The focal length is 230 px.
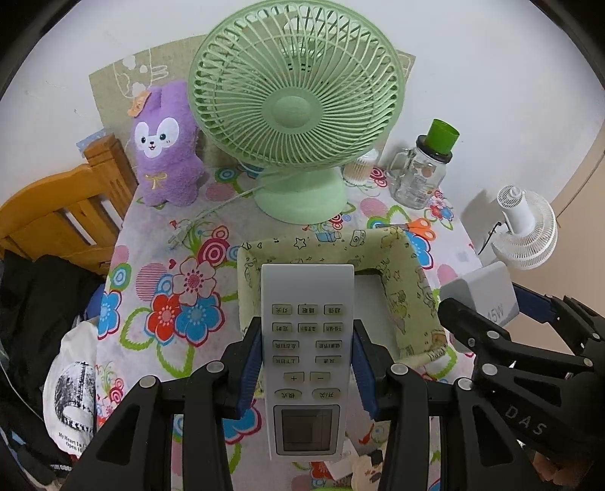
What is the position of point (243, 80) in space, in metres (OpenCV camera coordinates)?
(-0.051, -0.154, 0.145)

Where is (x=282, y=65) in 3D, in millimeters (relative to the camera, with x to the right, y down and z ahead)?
(-18, -158, 134)

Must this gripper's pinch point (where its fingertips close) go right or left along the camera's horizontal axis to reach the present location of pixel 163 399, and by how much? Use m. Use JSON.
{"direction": "left", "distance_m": 0.049}

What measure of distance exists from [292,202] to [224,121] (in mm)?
201

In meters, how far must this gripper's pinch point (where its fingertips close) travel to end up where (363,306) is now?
0.20

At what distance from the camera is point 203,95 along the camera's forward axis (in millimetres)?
163

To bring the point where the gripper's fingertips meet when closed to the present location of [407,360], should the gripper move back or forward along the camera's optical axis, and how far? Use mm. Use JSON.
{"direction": "forward", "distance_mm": 58}

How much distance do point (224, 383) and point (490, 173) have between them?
0.86m

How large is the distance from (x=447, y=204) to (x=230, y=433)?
59.4 centimetres

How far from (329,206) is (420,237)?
0.588 feet

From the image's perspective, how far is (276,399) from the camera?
9.9 centimetres

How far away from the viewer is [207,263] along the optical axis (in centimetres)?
32.3

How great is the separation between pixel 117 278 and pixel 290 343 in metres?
0.35

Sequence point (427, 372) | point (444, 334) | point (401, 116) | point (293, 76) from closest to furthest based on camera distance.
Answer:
point (293, 76) < point (444, 334) < point (427, 372) < point (401, 116)

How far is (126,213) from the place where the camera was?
35.5 cm

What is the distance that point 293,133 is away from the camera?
19.4cm

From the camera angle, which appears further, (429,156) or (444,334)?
(429,156)

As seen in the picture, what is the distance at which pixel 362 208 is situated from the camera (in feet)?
1.35

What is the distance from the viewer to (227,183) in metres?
0.41

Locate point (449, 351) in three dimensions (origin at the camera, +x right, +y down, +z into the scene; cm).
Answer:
(22.1, 13.4, 28.7)

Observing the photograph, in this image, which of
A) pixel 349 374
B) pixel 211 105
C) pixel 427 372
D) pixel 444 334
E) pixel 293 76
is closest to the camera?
pixel 349 374

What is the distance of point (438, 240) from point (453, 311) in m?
0.34

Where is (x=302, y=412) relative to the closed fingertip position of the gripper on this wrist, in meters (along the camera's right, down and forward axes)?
(-0.001, 0.039, -0.032)

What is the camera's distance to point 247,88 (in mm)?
152

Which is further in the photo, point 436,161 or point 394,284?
point 436,161

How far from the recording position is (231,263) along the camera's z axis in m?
0.33

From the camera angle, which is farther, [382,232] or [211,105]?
[382,232]
